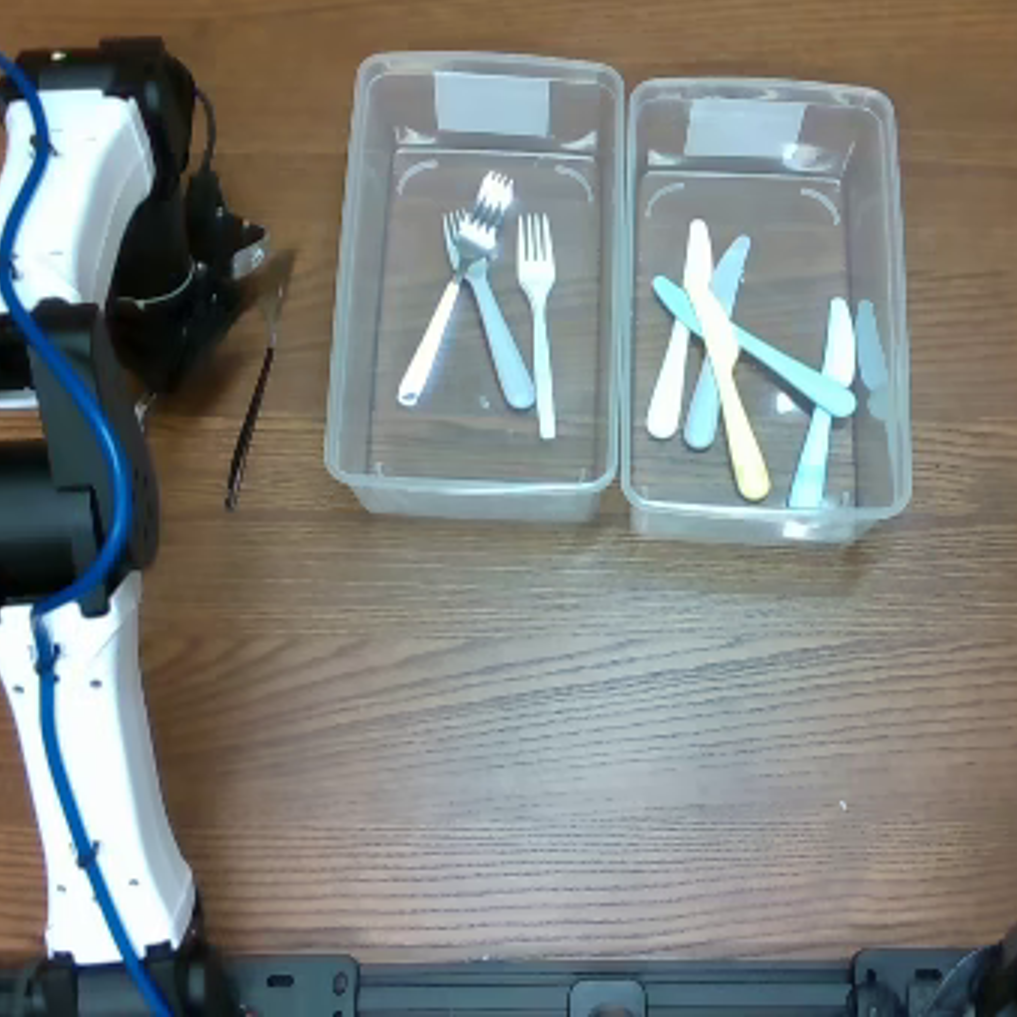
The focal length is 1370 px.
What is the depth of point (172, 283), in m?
0.835
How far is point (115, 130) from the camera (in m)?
0.684
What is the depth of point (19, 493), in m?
0.587
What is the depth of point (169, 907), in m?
0.676
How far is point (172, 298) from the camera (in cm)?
84.5
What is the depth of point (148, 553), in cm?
62.4
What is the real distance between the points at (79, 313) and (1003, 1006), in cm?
58.5
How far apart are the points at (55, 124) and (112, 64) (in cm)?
5.9
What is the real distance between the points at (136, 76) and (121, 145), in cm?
4.6
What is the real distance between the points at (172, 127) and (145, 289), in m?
0.117
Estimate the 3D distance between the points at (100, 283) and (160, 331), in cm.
21.5
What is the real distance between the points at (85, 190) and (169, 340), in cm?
21.8
